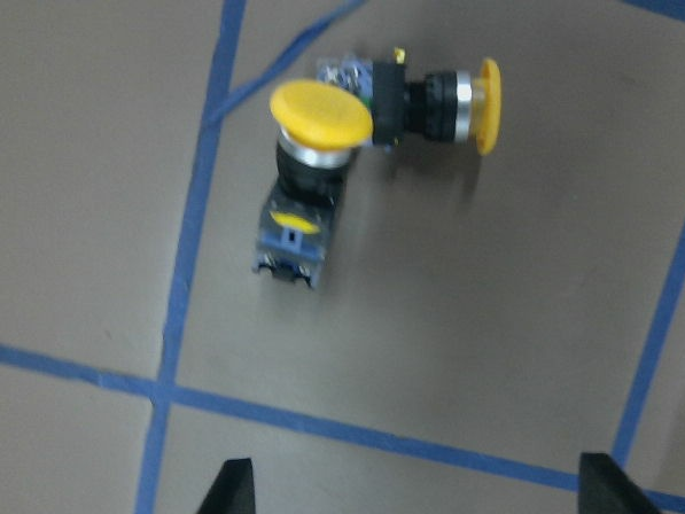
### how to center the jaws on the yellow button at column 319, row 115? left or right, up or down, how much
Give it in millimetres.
33mm left; 116mm up

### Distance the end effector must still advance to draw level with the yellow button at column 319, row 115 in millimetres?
63mm

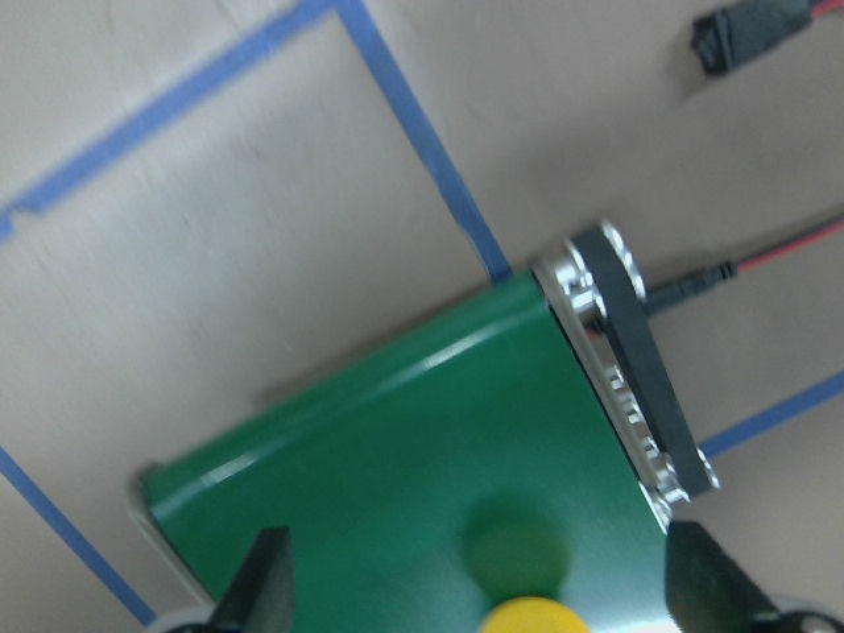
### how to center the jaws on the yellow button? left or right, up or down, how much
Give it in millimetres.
25mm right; 54mm down

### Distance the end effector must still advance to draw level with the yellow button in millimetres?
55mm

